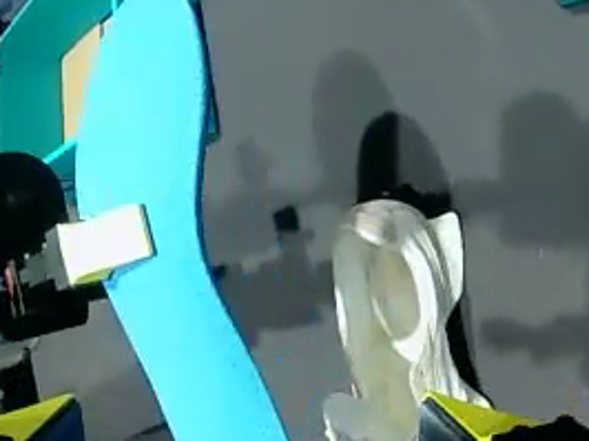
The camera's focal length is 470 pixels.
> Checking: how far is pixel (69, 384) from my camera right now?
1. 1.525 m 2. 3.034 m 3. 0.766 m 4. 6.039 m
3
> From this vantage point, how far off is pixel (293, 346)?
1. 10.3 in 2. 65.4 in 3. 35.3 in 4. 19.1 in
4
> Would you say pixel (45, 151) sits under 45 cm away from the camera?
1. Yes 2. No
2
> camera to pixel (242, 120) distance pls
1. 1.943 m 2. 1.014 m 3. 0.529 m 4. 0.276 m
3
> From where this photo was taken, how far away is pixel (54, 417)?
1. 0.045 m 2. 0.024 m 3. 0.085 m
3
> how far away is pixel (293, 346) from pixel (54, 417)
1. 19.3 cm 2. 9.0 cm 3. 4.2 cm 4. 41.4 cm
4
